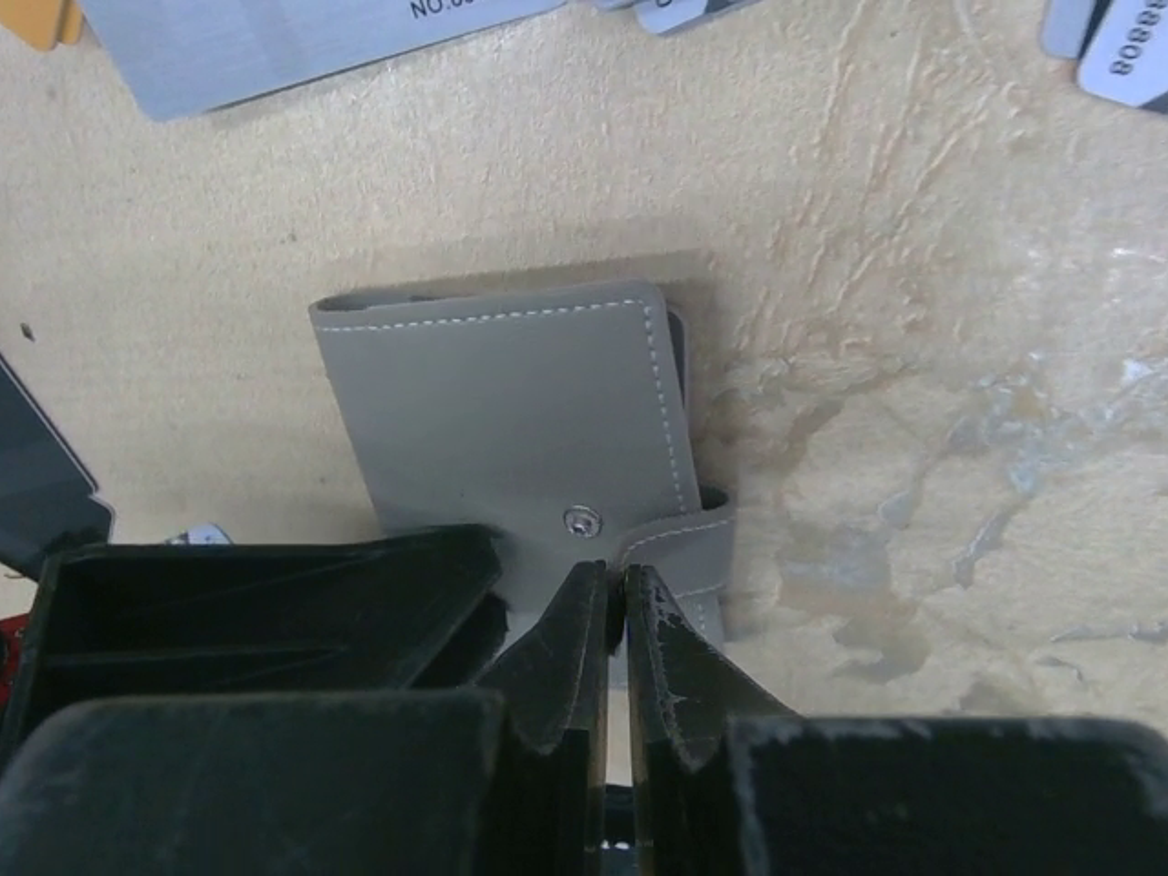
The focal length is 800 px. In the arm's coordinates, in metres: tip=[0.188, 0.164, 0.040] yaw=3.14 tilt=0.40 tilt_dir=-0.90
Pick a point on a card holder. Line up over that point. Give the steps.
Card holder: pixel (511, 400)
Going straight down, the gripper lands at: (648, 526)
Gap right in the picture ~ -0.028 m
Gap up in the picture ~ 0.026 m
Picture right, in the arm's axes = (cos(yaw), sin(yaw)) = (cos(3.14), sin(3.14)) = (-1.000, 0.002)
Picture up, in the arm's axes = (-sin(yaw), cos(yaw)) = (-0.002, -1.000)
Move = gap right * picture right + gap up * picture up = -0.028 * (-1.000, 0.002) + 0.026 * (-0.002, -1.000) = (0.028, -0.026) m
New position = tip + move = (0.188, 0.164) + (0.028, -0.026) = (0.216, 0.138) m
Distance to move = sqrt(0.028**2 + (-0.026)**2) = 0.038 m
Lined up already (within 0.02 m)? 0.038 >= 0.02, so no
